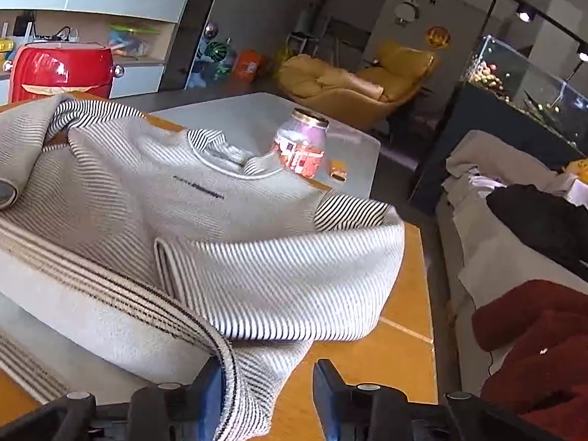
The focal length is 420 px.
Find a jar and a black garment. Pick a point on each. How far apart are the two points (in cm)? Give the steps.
Jar: pixel (301, 144), depth ~ 88.6 cm
Black garment: pixel (548, 222), depth ~ 119.0 cm
Offset across the image ~ 89.5 cm
Depth offset = 119.0 - 88.6 = 30.4 cm
Total distance = sqrt(offset across the image**2 + depth offset**2) = sqrt(89.5**2 + 30.4**2) = 94.5 cm
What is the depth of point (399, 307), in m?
0.371
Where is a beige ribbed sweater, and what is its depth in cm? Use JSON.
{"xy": [181, 216], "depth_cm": 34.8}
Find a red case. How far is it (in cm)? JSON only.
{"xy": [64, 72], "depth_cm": 75.9}
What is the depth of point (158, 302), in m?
0.166
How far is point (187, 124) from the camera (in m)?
1.006
